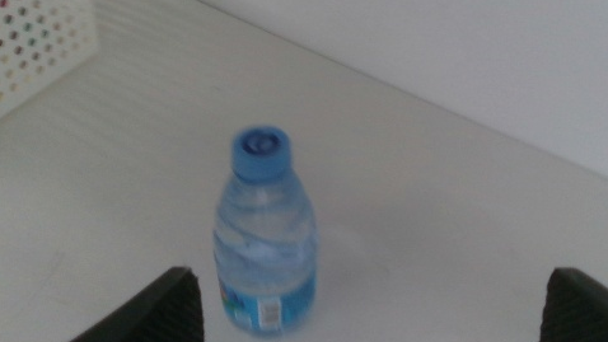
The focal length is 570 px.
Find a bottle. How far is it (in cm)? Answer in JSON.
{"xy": [265, 240], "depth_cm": 32.0}
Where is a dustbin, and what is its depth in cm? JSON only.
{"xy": [1, 40], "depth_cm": 49.4}
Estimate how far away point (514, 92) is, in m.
0.543
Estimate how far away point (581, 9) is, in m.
0.462
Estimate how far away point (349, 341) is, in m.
0.408
